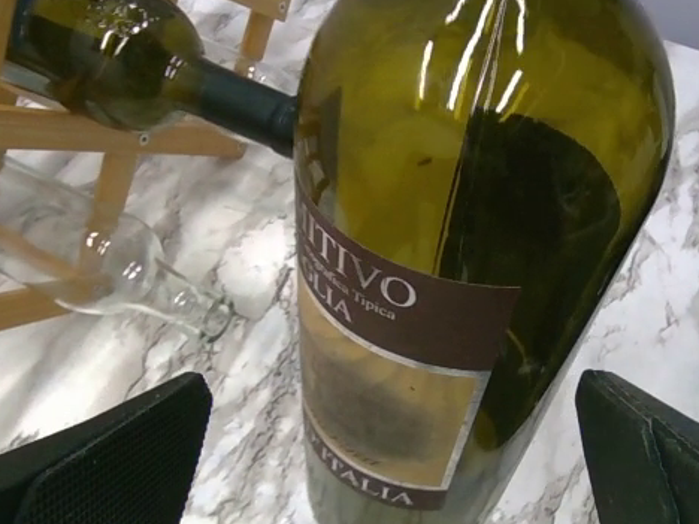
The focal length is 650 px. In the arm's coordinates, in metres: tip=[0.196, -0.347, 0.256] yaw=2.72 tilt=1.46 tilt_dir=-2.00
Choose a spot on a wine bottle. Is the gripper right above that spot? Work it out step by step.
Wine bottle: at (106, 47)
Where the gripper would land: (391, 387)
Error right in the picture ≈ -0.143 m
Error up in the picture ≈ 0.212 m
Picture right, in the arm's axes = (cos(yaw), sin(yaw)) = (cos(2.72), sin(2.72)) = (-0.912, 0.409)
Picture up, in the arm's axes = (-sin(yaw), cos(yaw)) = (-0.409, -0.912)
Move = error right × picture right + error up × picture up = -0.143 × (-0.912, 0.409) + 0.212 × (-0.409, -0.912) = (0.044, -0.252) m
Target = tip + move = (0.196, -0.347) + (0.044, -0.252) = (0.240, -0.599) m
Distance to move = √(0.044² + (-0.252)²) = 0.256 m
Lined up (within 0.02 m)? 0.256 ≥ 0.02, so no
